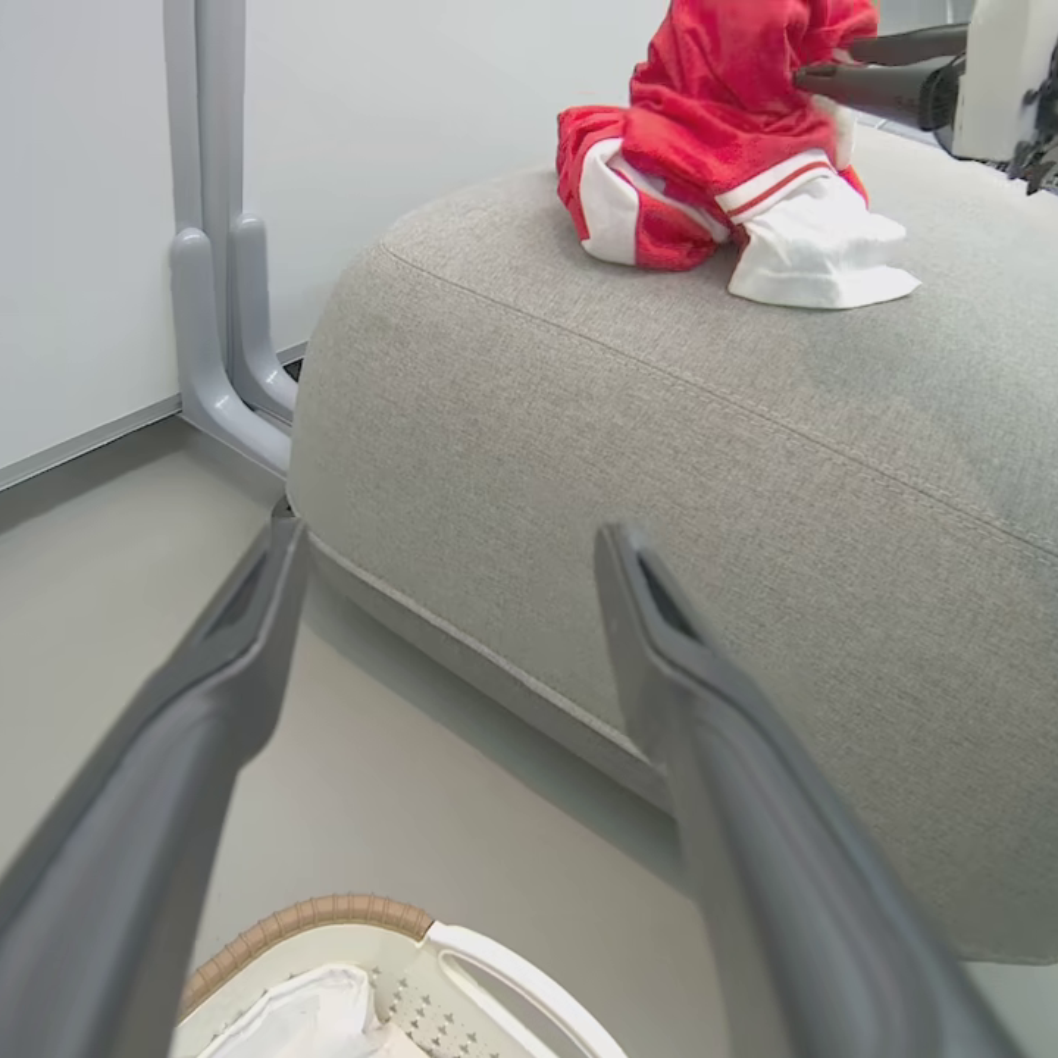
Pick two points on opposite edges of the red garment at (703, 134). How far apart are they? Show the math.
Real size ≈ 15.0 cm
Endpoints: (560, 134), (836, 134)
Size in the image = 836 - 560 = 276 px
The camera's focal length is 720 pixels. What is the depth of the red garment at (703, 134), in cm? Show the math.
Distance from the camera = focal length × real size / size in the image = 720 × 15.0 / 276 = 39.1 cm
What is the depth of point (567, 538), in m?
0.41
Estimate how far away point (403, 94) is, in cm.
78.2
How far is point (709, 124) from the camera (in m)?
0.38
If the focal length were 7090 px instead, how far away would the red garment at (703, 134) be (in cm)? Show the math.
Distance from the camera = focal length × real size / size in the image = 7090 × 15.0 / 276 = 385.3 cm
